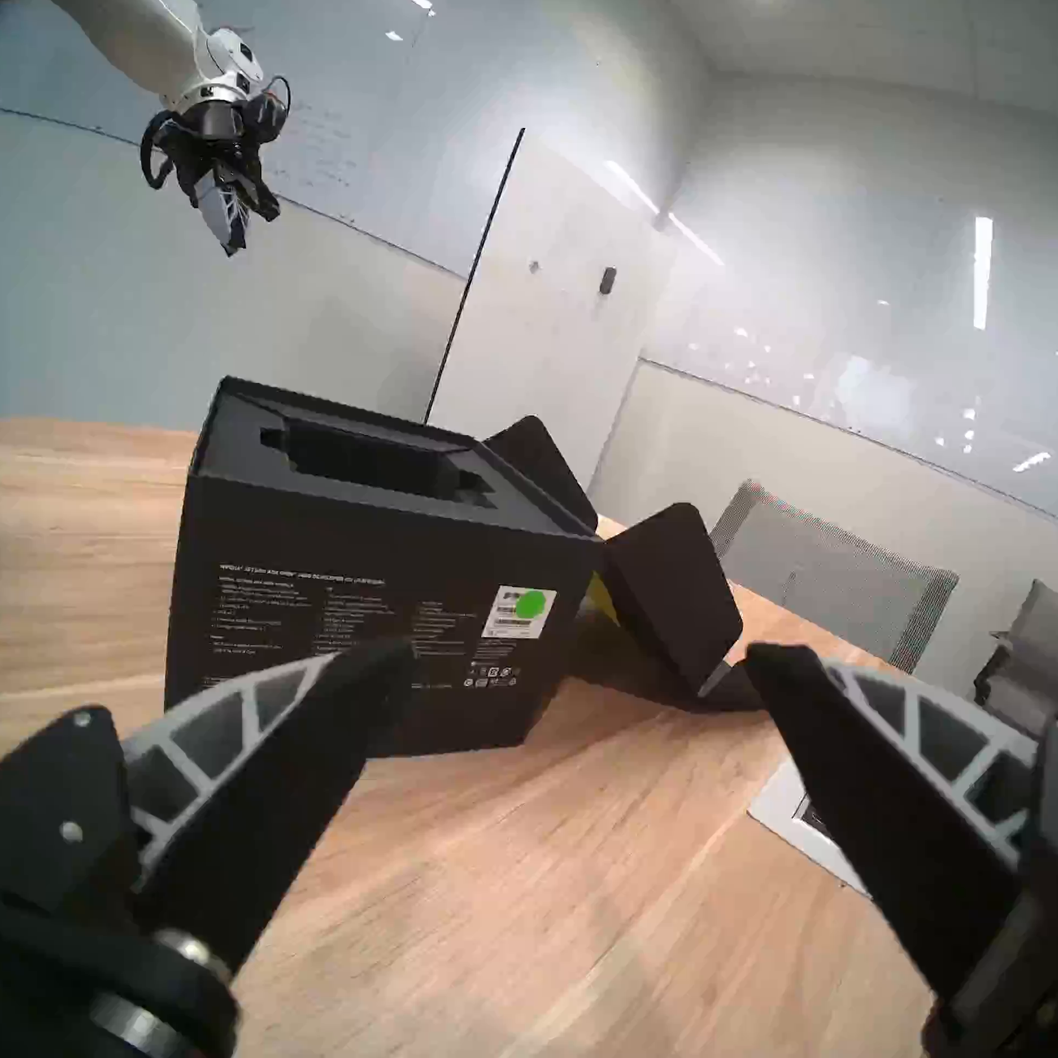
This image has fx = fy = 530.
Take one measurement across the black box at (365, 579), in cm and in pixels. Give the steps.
True size ≈ 20.8 cm
Edge pixels: (179, 538), (572, 625)
Size in pixels = sqrt((572 - 179)^2 + (625 - 538)^2) = 403 px
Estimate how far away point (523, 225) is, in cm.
207.9
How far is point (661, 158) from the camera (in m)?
2.821
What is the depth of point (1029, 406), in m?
1.995
